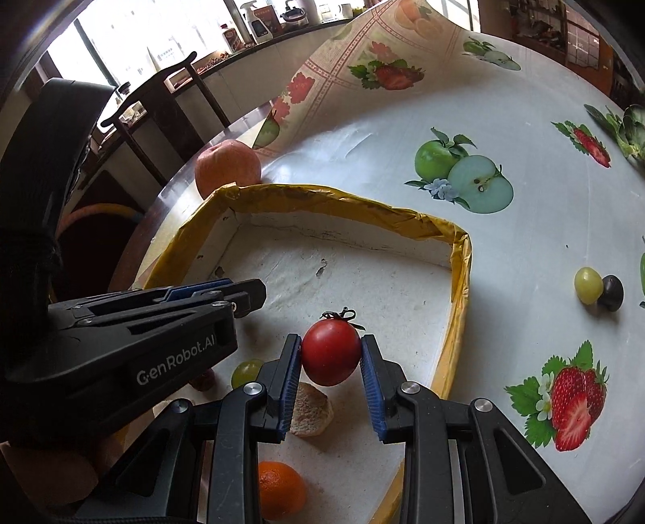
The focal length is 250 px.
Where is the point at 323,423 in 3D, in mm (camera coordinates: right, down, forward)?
(-3, 75, 111)

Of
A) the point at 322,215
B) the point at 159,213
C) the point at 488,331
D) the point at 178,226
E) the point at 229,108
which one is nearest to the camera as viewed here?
the point at 488,331

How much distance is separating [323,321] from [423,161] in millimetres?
166

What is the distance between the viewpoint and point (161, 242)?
12.38 inches

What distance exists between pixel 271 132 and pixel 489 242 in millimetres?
256

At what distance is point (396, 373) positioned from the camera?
90mm

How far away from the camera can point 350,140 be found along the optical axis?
0.23m

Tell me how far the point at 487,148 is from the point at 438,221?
0.13 metres

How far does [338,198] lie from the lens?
14.9cm

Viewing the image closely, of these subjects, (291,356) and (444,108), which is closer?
(291,356)

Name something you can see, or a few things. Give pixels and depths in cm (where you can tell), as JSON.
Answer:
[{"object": "pale chunk", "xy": [311, 409], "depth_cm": 11.5}, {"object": "red tomato", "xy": [331, 353], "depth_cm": 10.7}, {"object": "orange", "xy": [280, 490]}, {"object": "box", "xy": [460, 258], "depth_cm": 11.5}]

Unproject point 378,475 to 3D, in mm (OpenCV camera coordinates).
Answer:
(26, 107, 100)

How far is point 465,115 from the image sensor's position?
0.606 ft

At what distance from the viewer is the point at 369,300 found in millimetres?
151

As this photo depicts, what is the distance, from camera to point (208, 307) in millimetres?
91

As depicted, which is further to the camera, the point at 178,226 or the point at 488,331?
the point at 178,226

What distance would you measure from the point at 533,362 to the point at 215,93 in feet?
4.06

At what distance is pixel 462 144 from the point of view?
17.9 centimetres
